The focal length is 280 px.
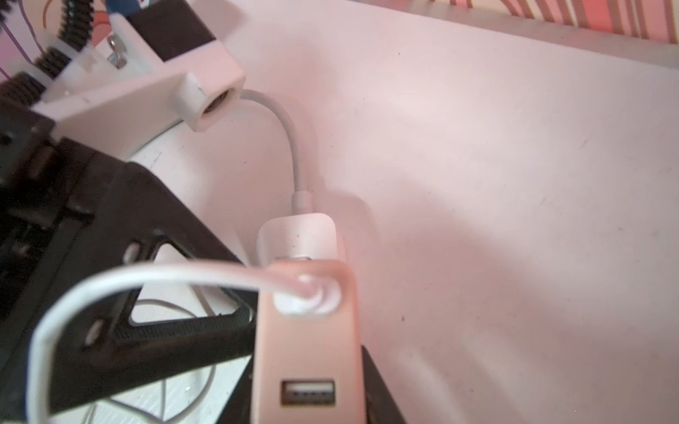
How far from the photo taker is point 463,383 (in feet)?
0.384

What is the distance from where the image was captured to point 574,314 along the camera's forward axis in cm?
11.8

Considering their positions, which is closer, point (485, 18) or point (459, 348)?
point (459, 348)

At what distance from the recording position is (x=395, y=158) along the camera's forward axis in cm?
16.7

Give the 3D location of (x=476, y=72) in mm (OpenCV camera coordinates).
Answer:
(83, -81, 178)

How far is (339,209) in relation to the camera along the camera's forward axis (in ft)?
0.533

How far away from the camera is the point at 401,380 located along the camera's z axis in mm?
122

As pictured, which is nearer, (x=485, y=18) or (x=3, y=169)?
(x=3, y=169)

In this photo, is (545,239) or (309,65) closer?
(545,239)

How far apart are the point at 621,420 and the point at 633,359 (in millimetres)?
19

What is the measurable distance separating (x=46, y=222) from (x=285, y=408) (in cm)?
8.6

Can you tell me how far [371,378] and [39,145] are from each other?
0.114 m

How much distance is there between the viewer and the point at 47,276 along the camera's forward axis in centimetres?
7.3

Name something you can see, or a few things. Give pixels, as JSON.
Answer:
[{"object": "power strip", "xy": [306, 343]}]

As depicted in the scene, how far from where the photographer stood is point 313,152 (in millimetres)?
185

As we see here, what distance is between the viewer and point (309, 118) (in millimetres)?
199

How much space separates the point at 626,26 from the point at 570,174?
11.1cm

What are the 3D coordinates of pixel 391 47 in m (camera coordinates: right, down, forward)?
(0.037, -0.114, 0.207)
